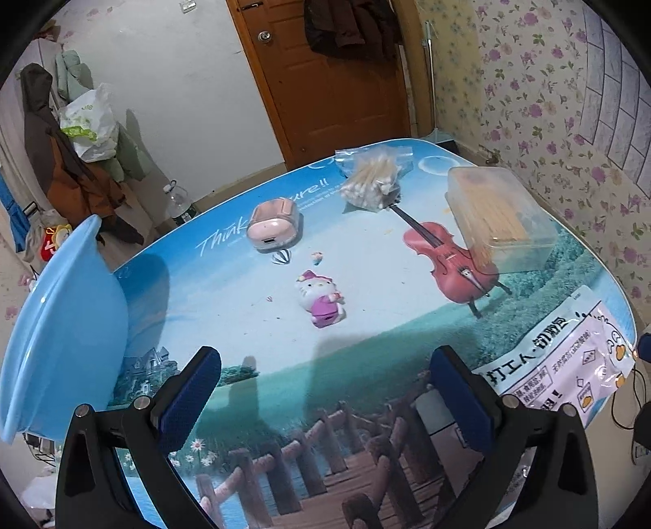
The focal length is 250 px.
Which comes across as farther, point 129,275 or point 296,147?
point 296,147

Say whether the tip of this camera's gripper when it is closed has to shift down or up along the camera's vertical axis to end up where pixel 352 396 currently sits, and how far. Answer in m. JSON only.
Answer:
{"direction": "down", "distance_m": 0.026}

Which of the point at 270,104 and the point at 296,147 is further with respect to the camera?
the point at 296,147

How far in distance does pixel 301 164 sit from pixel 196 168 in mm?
681

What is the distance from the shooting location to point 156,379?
0.145 m

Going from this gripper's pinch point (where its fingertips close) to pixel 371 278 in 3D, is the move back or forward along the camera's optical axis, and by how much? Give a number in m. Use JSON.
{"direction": "forward", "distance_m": 0.030}

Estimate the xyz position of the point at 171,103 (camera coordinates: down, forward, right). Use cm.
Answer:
(-96.6, 96.1, -86.4)

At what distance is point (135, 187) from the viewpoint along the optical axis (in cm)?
120.7

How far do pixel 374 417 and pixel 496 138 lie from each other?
138.7cm

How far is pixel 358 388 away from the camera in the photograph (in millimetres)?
117

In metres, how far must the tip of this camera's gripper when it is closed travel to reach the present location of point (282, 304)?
0.046

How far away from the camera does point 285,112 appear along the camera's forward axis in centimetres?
123.2

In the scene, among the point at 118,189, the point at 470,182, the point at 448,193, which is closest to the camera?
the point at 470,182

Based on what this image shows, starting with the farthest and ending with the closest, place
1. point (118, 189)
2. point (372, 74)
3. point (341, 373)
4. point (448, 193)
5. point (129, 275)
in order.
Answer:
point (372, 74)
point (118, 189)
point (129, 275)
point (448, 193)
point (341, 373)

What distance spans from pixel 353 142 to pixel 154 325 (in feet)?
5.354

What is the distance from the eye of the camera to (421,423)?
0.096m

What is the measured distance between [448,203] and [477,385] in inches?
6.46

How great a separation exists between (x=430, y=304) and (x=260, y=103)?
1500mm

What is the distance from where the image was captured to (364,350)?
130 mm

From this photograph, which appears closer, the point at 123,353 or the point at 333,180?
the point at 123,353

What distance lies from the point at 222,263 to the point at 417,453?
203 millimetres

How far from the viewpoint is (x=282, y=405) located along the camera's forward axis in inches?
4.69

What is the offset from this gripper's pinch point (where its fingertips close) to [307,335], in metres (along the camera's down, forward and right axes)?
(0.001, 0.014, -0.010)

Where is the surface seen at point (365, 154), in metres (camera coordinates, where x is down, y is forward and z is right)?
(-0.125, 0.234, 0.042)

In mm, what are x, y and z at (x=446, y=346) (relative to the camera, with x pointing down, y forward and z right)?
(33, 104, 57)

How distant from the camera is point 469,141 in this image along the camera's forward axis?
1.108m

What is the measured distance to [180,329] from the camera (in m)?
0.171
